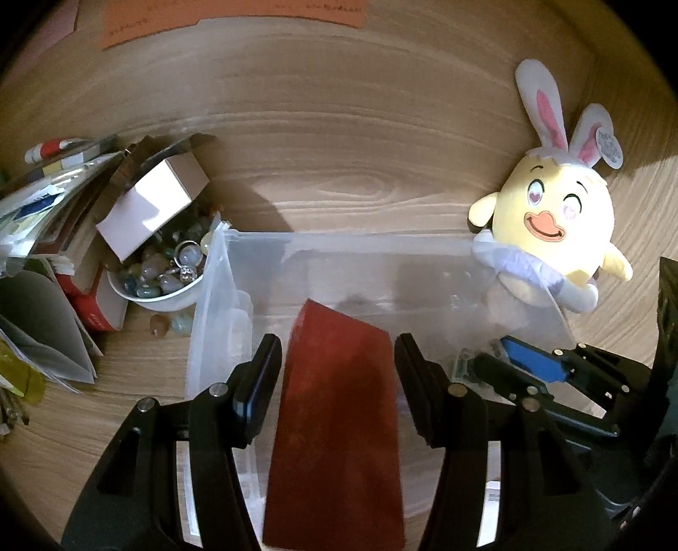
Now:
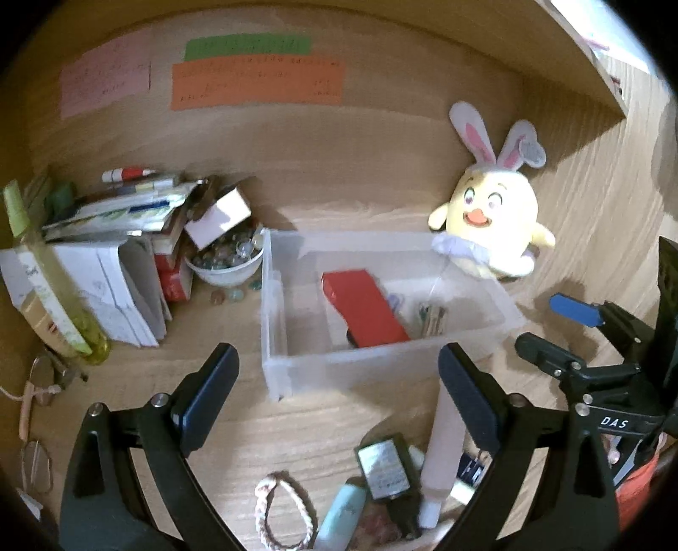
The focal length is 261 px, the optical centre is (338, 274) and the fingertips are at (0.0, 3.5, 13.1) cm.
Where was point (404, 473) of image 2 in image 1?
out of view
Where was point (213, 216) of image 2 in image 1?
[131, 209]
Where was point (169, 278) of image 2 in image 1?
[84, 305]
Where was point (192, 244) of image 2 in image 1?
[111, 252]
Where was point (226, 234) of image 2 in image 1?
[159, 233]
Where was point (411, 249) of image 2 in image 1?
[446, 260]
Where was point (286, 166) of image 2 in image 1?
[270, 119]
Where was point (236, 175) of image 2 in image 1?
[188, 136]
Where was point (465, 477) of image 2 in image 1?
out of view
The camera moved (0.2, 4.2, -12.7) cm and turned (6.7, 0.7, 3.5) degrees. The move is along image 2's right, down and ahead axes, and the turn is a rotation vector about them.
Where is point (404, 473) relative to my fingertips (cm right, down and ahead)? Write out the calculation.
Same point in image 1: out of view, so can't triangulate
Depth by eye: about 14.1 cm
Right of the camera: about 4.7 cm
Down from the camera: about 14.2 cm
Offset = (right, down, depth) - fingertips = (4.7, 14.2, 14.1) - (0.0, 3.5, 13.1) = (4.7, 10.7, 1.0) cm
Between the fingers? no
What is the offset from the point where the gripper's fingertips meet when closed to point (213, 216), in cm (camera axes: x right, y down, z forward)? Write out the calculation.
Same point in image 1: (131, 209)
Lens distortion: too large to triangulate
Depth by eye: about 25.1 cm
Right of the camera: about -13.3 cm
Down from the camera: about -6.2 cm
Offset = (right, down, depth) - fingertips = (-13.3, -6.2, 25.1) - (0.0, 3.5, 13.1) = (-13.3, -9.7, 12.0) cm
Between the fingers? no
